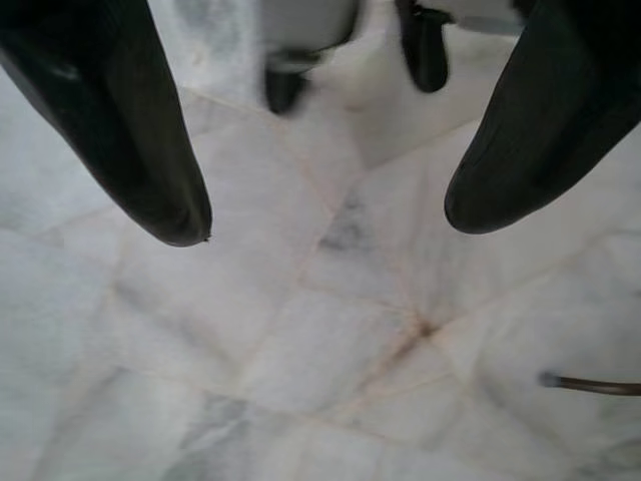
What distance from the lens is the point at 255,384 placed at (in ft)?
2.209

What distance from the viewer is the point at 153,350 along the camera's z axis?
2.106 feet

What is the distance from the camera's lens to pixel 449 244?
703mm

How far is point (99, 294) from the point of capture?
618mm

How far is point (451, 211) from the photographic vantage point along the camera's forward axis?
10.0 centimetres

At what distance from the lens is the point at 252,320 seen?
65.8cm

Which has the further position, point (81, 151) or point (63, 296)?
point (63, 296)

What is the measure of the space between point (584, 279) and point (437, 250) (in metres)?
0.359

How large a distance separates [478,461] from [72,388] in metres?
0.765

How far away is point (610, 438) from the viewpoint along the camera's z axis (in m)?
0.832

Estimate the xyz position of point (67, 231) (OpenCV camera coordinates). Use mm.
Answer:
(-386, -23, 601)

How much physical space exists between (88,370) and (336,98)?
1.927 feet

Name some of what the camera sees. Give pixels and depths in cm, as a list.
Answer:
- floor (321, 342): 68.0 cm

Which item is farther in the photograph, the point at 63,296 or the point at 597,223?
the point at 597,223

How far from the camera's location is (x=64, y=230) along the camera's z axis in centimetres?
60.0

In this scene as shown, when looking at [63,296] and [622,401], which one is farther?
[622,401]

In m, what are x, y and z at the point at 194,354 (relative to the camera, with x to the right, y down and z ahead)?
(-0.207, 0.176, 0.652)

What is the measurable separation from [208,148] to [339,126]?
207 mm
